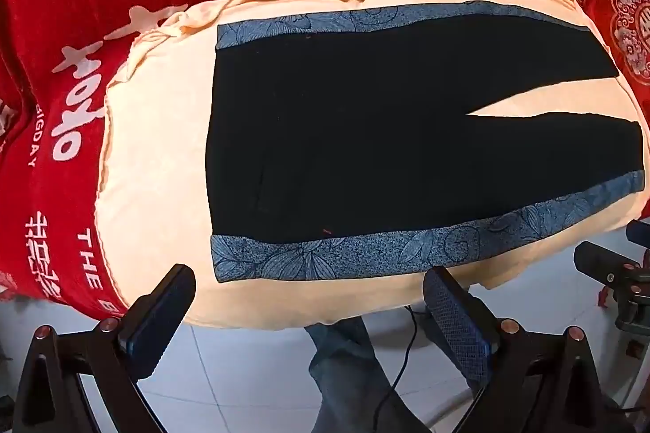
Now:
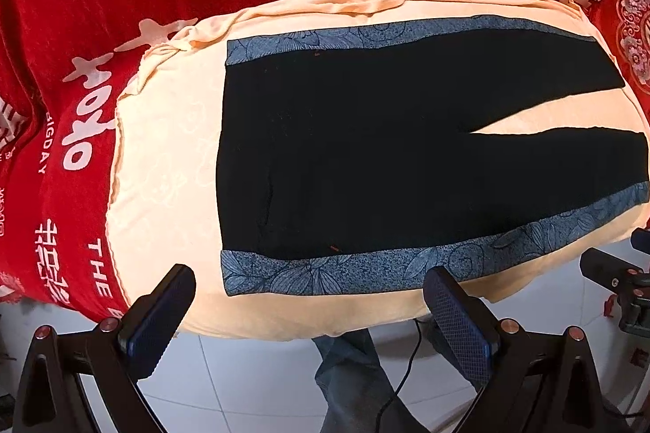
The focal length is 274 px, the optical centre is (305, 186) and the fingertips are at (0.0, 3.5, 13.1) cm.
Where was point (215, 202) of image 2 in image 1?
[205, 187]
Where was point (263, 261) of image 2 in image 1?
[254, 246]
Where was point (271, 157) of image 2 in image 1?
[261, 140]
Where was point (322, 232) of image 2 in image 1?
[313, 217]
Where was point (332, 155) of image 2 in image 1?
[324, 138]
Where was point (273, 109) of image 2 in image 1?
[264, 92]
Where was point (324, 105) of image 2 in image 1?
[315, 87]
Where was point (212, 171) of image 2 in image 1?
[202, 155]
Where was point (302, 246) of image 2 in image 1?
[293, 232]
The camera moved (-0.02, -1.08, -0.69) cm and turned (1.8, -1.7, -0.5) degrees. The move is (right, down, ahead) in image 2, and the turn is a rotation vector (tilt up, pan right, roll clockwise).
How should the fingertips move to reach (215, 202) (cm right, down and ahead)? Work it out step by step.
In image 1: (205, 187)
Lens distortion: small
Without the rotation = (205, 187) rotated by (-1.8, 1.7, 0.5) degrees = (214, 195)
Disparity in y = 195 - 202 = -7 px, too small to triangulate
Depth by eye ≈ 34.2 cm
Right of the camera ≈ -11.7 cm
Down from the camera ≈ 2.0 cm
Offset = (right, down, depth) - fingertips = (-11.7, 2.0, 34.2) - (0.0, 3.5, 13.1) = (-11.7, -1.5, 21.1) cm
Is that point where the fingertips would close? no
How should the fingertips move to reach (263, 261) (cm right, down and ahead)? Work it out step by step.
In image 1: (254, 246)
Lens distortion: small
Without the rotation = (254, 246) rotated by (-1.8, 1.7, 0.5) degrees = (261, 254)
Disparity in y = 254 - 261 = -7 px, too small to triangulate
Depth by eye ≈ 30.3 cm
Right of the camera ≈ -4.8 cm
Down from the camera ≈ 8.6 cm
Offset = (right, down, depth) - fingertips = (-4.8, 8.6, 30.3) - (0.0, 3.5, 13.1) = (-4.8, 5.1, 17.2) cm
Is that point where the fingertips would close? no
